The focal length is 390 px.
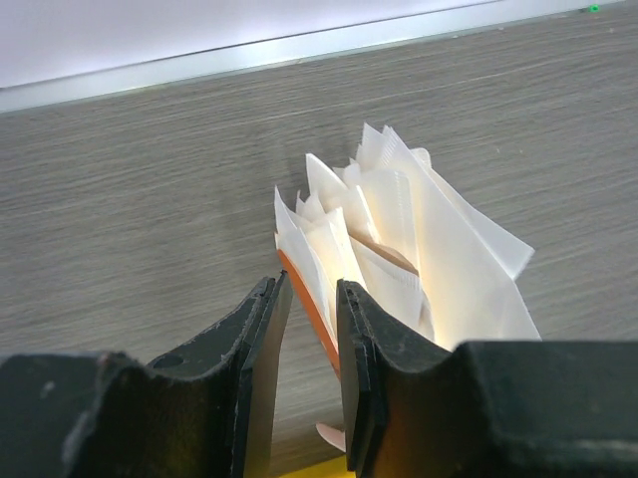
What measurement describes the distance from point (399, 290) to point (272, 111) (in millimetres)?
209

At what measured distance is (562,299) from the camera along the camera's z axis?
0.332 meters

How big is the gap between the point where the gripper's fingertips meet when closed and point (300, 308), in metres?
0.170

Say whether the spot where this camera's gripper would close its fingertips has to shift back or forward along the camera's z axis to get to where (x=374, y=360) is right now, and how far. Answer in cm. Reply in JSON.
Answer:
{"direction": "back", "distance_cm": 7.4}

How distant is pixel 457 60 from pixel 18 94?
1.221 ft

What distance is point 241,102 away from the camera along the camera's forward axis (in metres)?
0.325

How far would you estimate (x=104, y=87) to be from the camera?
325 millimetres

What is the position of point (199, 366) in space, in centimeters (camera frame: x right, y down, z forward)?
(-2.2, 2.3, 7.0)

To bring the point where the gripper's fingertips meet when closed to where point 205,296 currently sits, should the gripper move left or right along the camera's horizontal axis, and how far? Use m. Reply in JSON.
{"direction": "left", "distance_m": 0.087}

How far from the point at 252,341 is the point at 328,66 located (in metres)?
0.300

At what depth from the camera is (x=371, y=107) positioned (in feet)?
1.094

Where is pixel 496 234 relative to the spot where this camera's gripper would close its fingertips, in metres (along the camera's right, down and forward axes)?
(0.071, -0.021, 0.000)

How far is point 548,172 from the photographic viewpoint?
342mm

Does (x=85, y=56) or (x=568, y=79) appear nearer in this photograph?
(x=85, y=56)

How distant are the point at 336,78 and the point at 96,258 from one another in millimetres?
246

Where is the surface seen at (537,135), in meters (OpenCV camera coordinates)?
(0.193, -0.093, 0.344)

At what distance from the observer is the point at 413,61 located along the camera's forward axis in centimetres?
34.0

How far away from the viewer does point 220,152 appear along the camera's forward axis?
320 mm

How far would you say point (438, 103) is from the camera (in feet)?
1.111

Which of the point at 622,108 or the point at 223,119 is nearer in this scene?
the point at 223,119

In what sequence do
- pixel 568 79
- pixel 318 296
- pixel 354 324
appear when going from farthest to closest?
1. pixel 568 79
2. pixel 318 296
3. pixel 354 324

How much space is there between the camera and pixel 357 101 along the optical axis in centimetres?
33.3

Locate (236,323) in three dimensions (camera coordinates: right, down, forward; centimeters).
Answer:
(-2.1, 2.1, 9.9)

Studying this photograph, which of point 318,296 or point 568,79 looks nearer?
point 318,296

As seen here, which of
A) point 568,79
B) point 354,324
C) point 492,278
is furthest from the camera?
point 568,79

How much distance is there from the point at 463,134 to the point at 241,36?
0.206 m

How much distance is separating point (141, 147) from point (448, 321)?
0.272 metres
